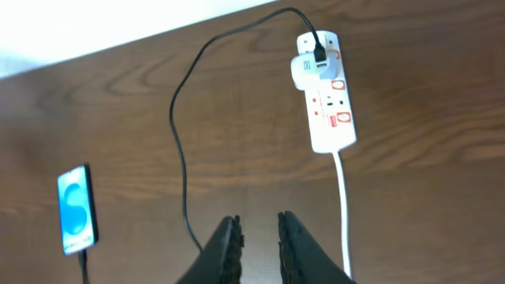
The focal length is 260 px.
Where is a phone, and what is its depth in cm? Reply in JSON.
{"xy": [77, 218], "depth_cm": 48.5}
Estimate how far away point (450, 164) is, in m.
0.355
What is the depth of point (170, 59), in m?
0.528
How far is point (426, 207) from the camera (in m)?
0.350
